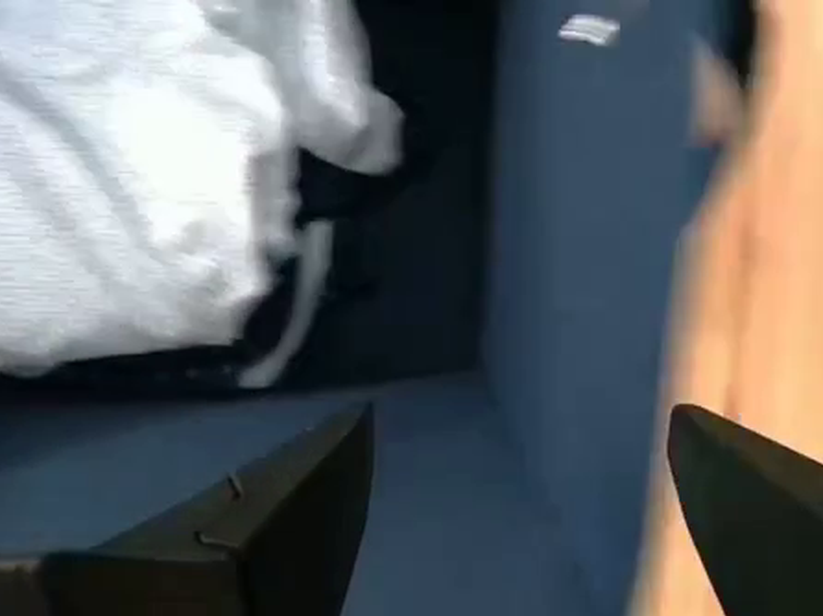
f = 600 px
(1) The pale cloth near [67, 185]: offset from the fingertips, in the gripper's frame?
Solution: The gripper should go 183 mm to the left, 31 mm up and 158 mm forward.
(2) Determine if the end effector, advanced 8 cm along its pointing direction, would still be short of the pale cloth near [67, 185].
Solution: Yes.
